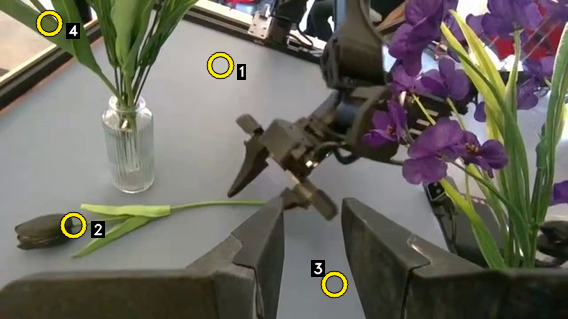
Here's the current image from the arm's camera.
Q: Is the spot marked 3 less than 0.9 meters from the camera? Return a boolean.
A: true
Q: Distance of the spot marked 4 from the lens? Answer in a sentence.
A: That's 0.220 meters.
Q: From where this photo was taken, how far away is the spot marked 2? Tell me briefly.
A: Estimated at 0.321 meters.
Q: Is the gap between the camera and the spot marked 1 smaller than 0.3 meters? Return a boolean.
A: false
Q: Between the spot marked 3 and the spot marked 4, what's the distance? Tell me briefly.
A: 0.403 meters or so.
